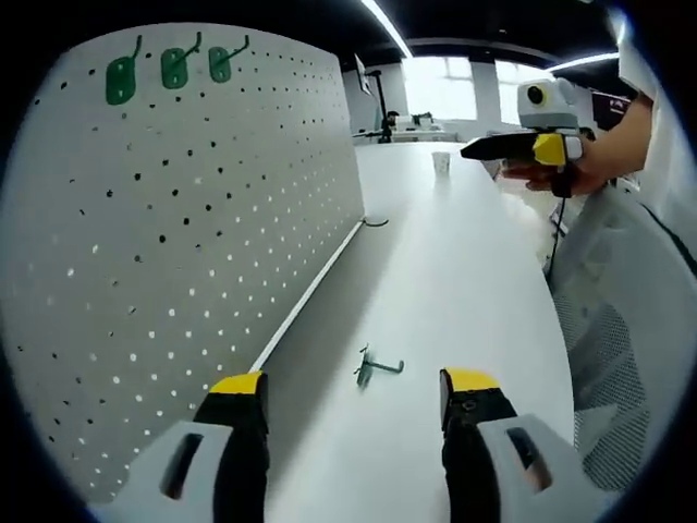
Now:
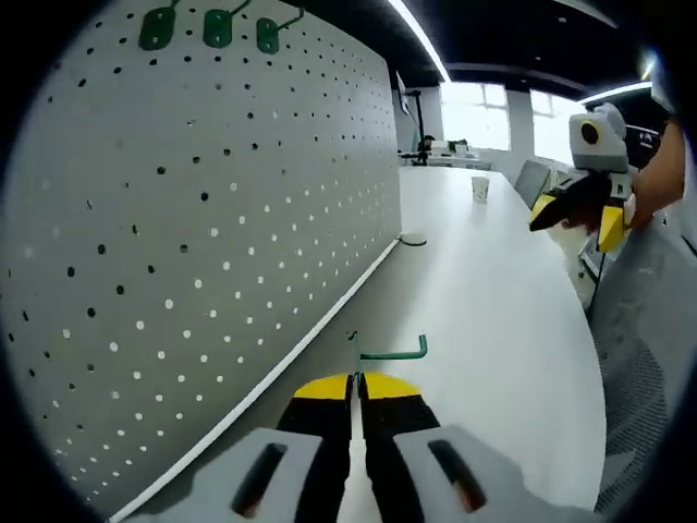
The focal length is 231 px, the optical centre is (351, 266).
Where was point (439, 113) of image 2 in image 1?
[402, 89]
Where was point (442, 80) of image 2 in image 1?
[404, 56]
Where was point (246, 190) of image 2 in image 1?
[219, 208]
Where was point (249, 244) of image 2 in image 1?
[227, 252]
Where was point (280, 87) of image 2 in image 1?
[236, 111]
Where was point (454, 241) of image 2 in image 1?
[415, 218]
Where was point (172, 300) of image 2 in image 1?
[174, 309]
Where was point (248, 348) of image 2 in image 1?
[238, 337]
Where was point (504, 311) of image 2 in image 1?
[461, 280]
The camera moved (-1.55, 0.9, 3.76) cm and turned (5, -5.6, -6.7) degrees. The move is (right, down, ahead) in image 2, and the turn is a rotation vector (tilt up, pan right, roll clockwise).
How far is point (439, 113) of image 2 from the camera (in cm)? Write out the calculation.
Match in image 1: (402, 89)
Lens distortion: too large to triangulate
Depth by eye ≈ 435.0 cm
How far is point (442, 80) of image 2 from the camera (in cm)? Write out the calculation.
Match in image 1: (404, 56)
Lens distortion: too large to triangulate
Depth by eye ≈ 381.5 cm
